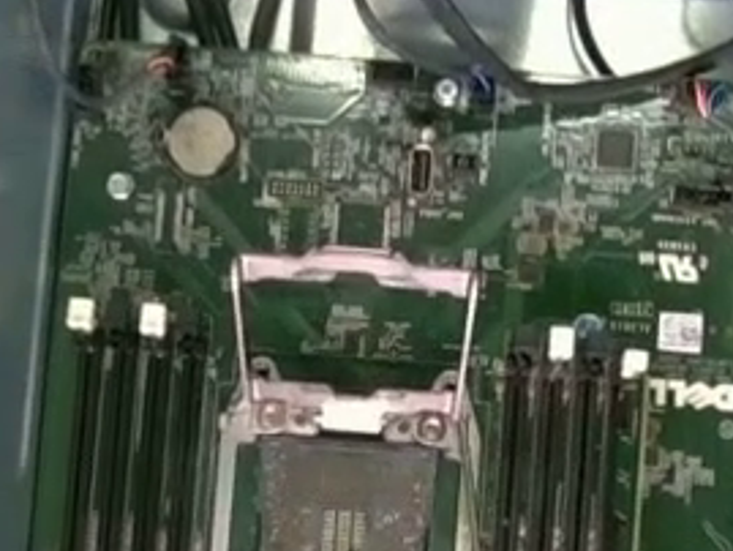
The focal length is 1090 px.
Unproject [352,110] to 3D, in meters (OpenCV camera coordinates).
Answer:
(-0.004, -0.049, 0.328)

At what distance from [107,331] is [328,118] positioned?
0.296 feet

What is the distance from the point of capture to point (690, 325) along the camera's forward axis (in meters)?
0.317

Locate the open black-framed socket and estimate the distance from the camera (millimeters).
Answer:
(341, 530), 310 millimeters

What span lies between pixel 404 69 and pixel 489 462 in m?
0.119

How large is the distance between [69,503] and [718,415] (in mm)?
191

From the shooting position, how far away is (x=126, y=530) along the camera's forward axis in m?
0.311

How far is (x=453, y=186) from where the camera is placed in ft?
1.064

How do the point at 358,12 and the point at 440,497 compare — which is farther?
the point at 358,12

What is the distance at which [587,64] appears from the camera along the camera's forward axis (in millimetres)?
340

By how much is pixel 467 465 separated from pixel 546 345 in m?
0.041

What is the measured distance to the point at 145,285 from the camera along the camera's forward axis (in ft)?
1.057

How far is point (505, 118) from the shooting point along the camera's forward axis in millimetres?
327

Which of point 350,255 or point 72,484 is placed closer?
point 350,255

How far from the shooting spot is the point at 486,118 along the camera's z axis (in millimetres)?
327

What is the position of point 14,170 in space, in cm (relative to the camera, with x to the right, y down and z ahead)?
(-9.3, -2.7, 29.1)

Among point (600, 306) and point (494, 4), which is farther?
point (494, 4)

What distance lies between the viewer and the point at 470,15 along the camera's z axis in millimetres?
345
